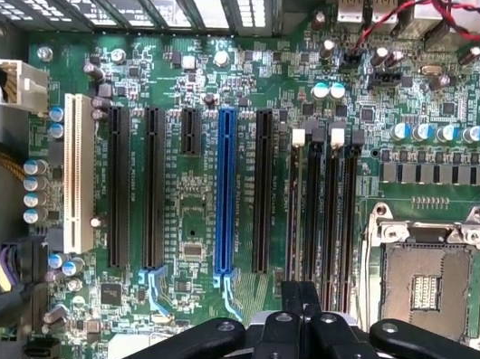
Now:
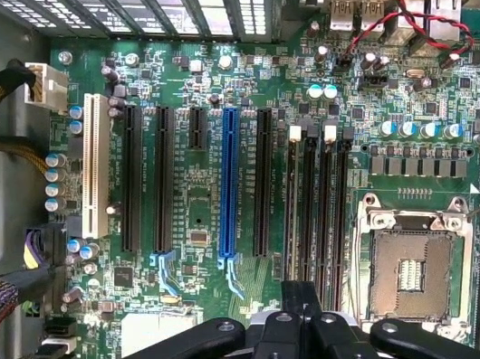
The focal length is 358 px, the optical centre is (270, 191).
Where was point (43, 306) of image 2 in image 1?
[21, 328]
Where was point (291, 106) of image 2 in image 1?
[293, 106]
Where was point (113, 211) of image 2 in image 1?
[98, 223]
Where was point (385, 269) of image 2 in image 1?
[397, 285]
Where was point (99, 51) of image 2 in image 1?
[82, 46]
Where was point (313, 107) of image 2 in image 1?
[318, 107]
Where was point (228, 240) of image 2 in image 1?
[225, 254]
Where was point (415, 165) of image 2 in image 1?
[431, 172]
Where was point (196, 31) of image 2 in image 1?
[189, 24]
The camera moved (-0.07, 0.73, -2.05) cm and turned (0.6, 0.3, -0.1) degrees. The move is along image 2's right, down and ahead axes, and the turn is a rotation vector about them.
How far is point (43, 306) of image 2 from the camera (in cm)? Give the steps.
Same point in image 1: (21, 328)
Lens distortion: small
With the camera's turn undone = (21, 328) rotated by (-0.6, -0.3, 0.1) degrees = (17, 332)
Disparity in x = 17 - 43 = -26 px
Pixels from centre = 17 - 270 = -253 px
Depth = (focal length * move right - pixels from centre * move ahead) / disparity = (358 * (-0.07) - (-253) * (-2.05)) / (-26) = (-25.06 - 518.65) / (-26) = -543.71 / (-26) = 20.9 cm
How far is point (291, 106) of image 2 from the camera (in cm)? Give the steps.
Same point in image 1: (293, 106)
Lens distortion: small
With the camera's turn undone = (293, 106) rotated by (-0.6, -0.3, 0.1) degrees = (291, 110)
Disparity in y = 110 - 106 = 4 px, too small to triangulate
Estimated depth ≈ 22.2 cm
